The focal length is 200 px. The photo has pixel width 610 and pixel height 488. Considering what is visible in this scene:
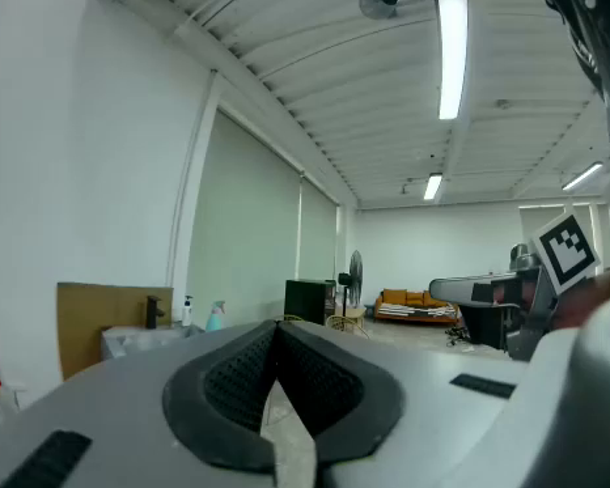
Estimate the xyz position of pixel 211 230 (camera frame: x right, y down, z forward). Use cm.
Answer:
(-74.4, -9.6, 146.6)

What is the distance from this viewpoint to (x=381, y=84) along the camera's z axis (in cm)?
149.8

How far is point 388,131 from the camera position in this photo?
2210mm

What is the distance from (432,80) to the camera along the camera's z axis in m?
1.347

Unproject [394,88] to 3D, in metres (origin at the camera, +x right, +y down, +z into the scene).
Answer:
(0.919, -1.461, 1.528)

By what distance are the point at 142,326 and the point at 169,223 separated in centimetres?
60.4

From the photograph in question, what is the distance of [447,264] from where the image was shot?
4.004 meters

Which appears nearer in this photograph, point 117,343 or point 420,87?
point 117,343

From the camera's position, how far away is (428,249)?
4181mm

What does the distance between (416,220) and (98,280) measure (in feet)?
16.942

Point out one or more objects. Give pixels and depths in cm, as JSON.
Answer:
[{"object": "teal bottle", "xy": [215, 313], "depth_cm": 89.2}]

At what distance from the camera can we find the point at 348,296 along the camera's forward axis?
8.389 ft

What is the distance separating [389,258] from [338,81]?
382.9cm

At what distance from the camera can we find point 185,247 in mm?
1069

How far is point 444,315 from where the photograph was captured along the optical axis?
3521 millimetres

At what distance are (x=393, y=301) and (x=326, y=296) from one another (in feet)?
10.425

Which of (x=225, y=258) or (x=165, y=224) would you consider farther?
(x=225, y=258)
